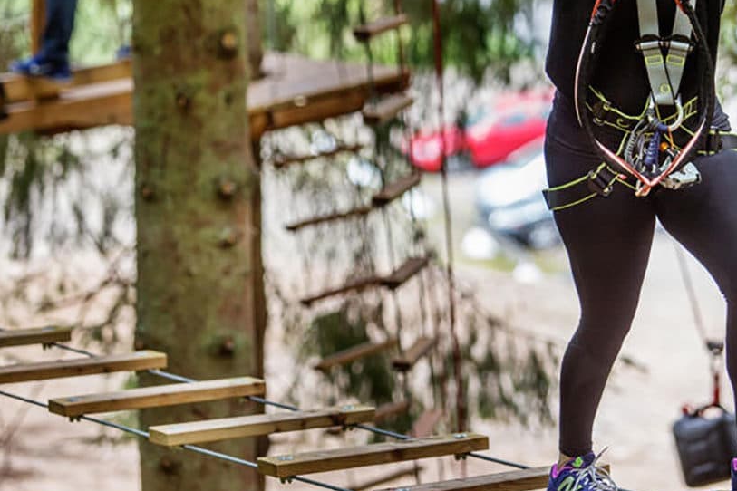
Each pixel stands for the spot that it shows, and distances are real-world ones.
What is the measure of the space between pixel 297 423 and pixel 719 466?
145 centimetres

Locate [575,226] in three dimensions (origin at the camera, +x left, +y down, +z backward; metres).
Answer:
(-0.39, -0.04, -6.25)

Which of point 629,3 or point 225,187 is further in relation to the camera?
point 225,187

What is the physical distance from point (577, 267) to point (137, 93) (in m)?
4.53

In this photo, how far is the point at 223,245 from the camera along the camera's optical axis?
35.2 ft

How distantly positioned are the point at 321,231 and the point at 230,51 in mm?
7270

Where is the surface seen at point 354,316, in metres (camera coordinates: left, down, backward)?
(0.07, 0.35, -16.33)

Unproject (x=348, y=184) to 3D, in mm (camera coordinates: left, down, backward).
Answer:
(107, -328, -17626)

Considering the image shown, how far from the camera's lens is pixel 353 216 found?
49.6ft

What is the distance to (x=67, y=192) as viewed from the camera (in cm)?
1720

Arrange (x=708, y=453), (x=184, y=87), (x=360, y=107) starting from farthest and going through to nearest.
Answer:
1. (x=360, y=107)
2. (x=184, y=87)
3. (x=708, y=453)

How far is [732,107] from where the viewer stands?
19814 mm

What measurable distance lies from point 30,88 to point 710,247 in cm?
626

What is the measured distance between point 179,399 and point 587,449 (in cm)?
170

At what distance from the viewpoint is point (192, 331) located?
1068cm

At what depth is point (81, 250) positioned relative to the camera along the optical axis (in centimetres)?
1739

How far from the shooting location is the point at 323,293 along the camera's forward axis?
12.9 metres

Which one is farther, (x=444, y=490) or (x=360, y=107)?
(x=360, y=107)

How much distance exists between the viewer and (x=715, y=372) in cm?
864

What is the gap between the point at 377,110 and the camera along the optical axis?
1188 centimetres

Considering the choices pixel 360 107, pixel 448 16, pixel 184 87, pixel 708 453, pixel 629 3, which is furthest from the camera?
pixel 448 16

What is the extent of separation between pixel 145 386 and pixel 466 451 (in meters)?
3.69

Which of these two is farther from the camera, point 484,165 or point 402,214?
point 484,165
